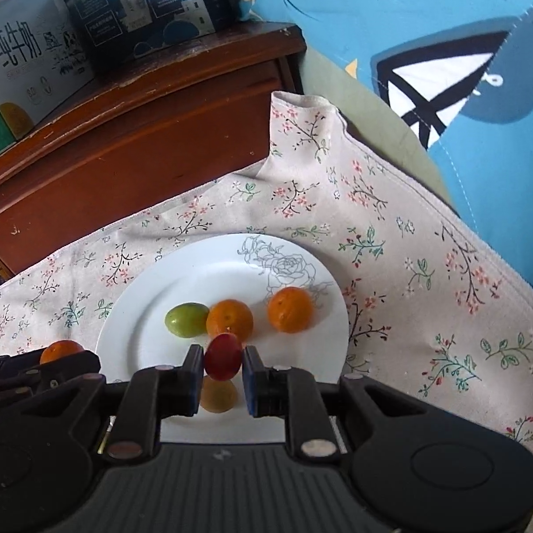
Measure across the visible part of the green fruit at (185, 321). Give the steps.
Physical size ≈ 2.8 cm
Edge pixels: (182, 337), (189, 302)
Size in the image = sqrt((189 - 182)^2 + (337 - 302)^2) = 36 px
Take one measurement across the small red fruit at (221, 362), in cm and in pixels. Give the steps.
Physical size ≈ 2.1 cm
Edge pixels: (220, 380), (225, 333)
Size in the image = sqrt((225 - 220)^2 + (380 - 333)^2) = 47 px
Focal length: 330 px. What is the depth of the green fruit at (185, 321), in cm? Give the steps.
Distance from the camera = focal length * physical size / size in the image = 330 * 2.8 / 36 = 25.7 cm
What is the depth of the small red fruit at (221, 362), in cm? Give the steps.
Distance from the camera = focal length * physical size / size in the image = 330 * 2.1 / 47 = 14.7 cm
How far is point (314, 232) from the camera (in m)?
0.291
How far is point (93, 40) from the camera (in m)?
0.434
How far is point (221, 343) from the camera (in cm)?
13.8
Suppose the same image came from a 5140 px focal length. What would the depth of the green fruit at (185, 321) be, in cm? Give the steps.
Distance from the camera = focal length * physical size / size in the image = 5140 * 2.8 / 36 = 399.8 cm
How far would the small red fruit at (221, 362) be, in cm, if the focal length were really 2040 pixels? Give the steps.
Distance from the camera = focal length * physical size / size in the image = 2040 * 2.1 / 47 = 91.1 cm
